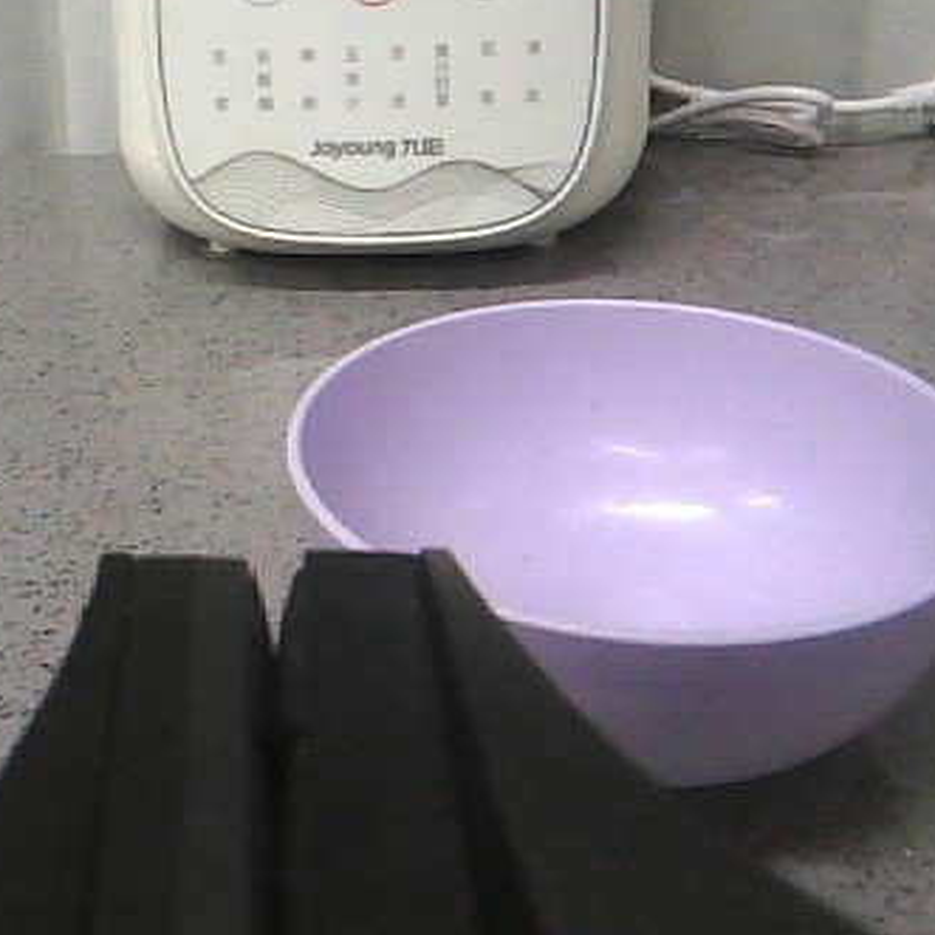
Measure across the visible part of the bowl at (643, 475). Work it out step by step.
Actual size ≈ 12.9 cm
Opposite edges: (427, 323), (923, 673)
Size in pixels = √((923 − 427)² + (673 − 323)²) = 607 px
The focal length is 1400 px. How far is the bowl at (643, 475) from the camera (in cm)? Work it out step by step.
Depth = focal length × actual size / size in pixels = 1400 × 12.9 / 607 = 29.8 cm
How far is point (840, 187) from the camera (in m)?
0.576
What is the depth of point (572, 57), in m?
0.461
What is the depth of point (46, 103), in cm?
68.9
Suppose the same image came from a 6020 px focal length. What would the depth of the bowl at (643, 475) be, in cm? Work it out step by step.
Depth = focal length × actual size / size in pixels = 6020 × 12.9 / 607 = 127.9 cm
